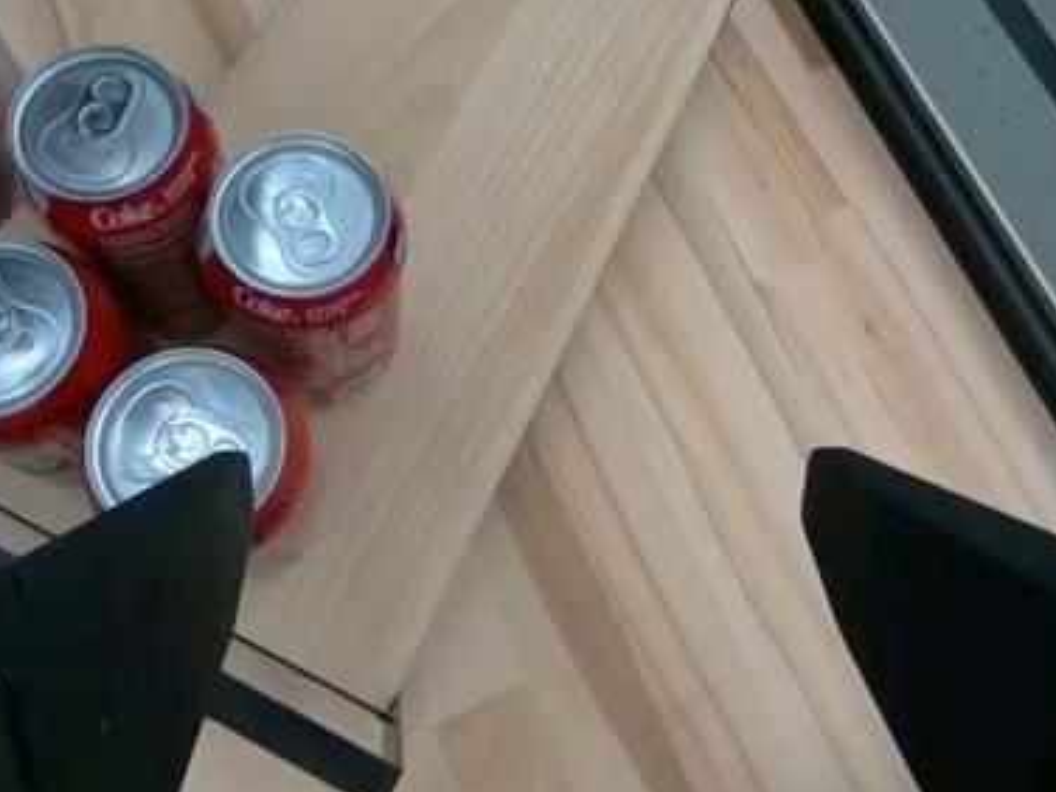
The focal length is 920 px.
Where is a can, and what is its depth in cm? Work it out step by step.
Location: (301, 248)
Edges: (237, 322), (394, 204)
Apparent span = sqrt((394 - 237)^2 + (322 - 204)^2) = 196 px
True span ≈ 6.1 cm
Distance = focal length * true span / apparent span = 920 * 6.1 / 196 = 28.6 cm
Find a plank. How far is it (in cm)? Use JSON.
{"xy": [490, 35], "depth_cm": 44.8}
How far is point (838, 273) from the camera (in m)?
0.47
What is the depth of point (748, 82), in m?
0.50
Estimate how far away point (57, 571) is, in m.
0.07
